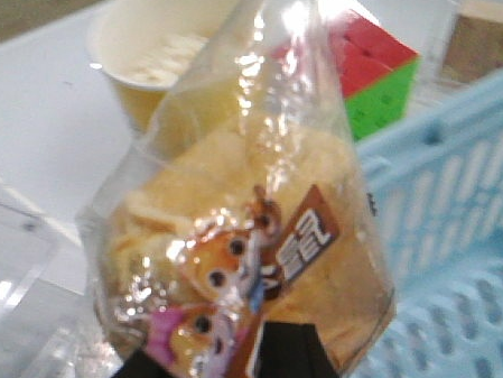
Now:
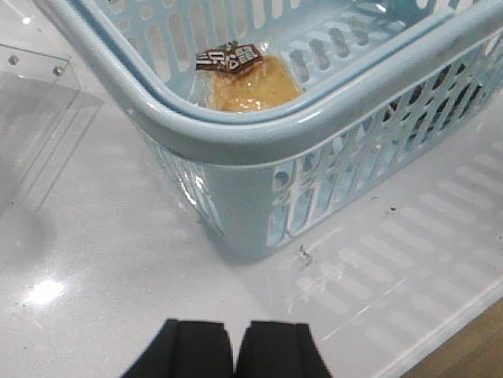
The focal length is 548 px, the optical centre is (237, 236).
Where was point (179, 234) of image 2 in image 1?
out of view
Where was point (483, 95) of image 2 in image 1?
out of view
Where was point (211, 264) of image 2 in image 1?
out of view
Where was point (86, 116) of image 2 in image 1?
hidden
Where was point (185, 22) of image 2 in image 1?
hidden
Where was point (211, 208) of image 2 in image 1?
out of view
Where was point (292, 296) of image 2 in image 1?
out of view
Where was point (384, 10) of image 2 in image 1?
out of view
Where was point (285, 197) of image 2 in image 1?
out of view
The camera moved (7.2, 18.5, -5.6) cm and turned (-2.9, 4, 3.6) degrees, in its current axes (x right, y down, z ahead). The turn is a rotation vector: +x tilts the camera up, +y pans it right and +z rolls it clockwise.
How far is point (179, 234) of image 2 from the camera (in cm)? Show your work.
In image 1: out of view, so can't triangulate
Depth by eye ≈ 41.0 cm
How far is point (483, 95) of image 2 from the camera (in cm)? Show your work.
In image 1: out of view, so can't triangulate
Depth by eye ≈ 40.1 cm
